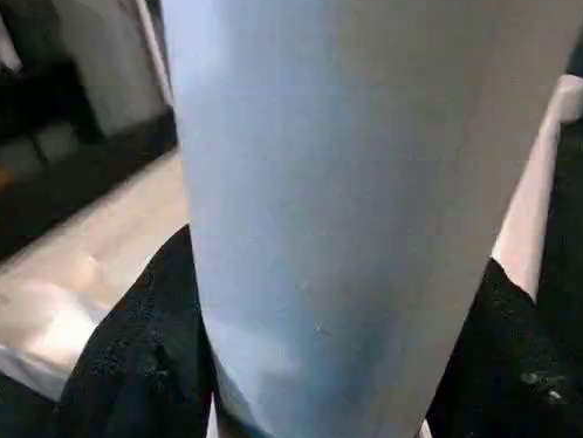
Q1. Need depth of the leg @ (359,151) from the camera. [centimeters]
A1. 4.5 centimeters

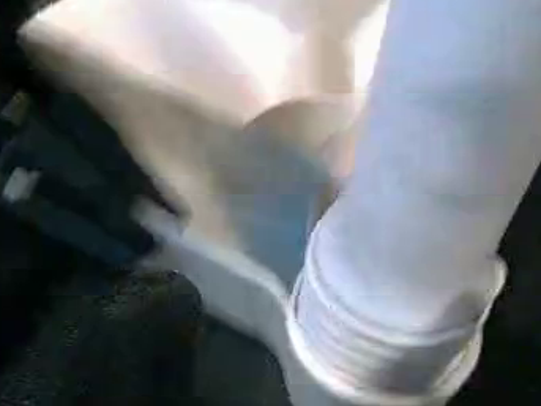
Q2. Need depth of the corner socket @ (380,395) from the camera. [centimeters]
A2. 16.4 centimeters

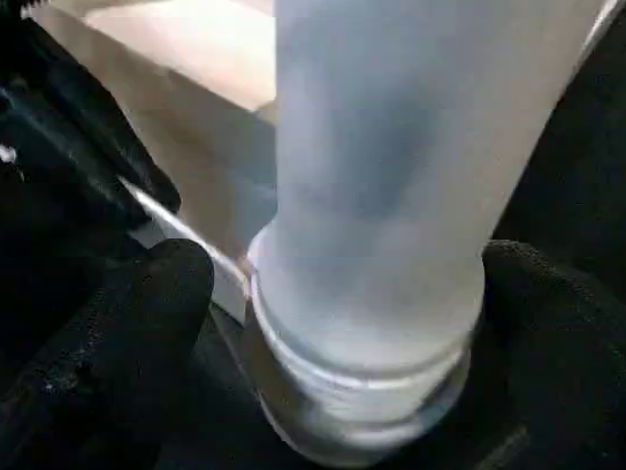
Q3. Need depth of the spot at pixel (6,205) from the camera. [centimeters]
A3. 16.5 centimeters

